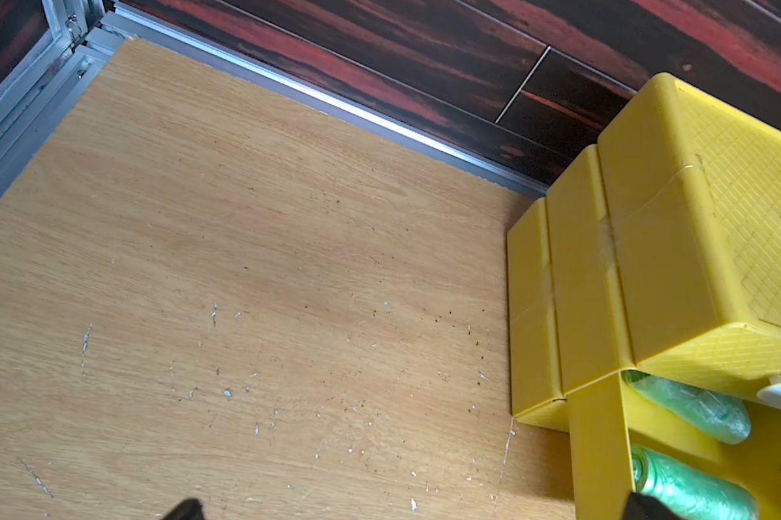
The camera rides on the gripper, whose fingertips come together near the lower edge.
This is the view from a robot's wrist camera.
The gripper tips — how far from the green plastic roll at pixel 718,505? Reply in plain English.
Answer: I estimate 0.324 m.
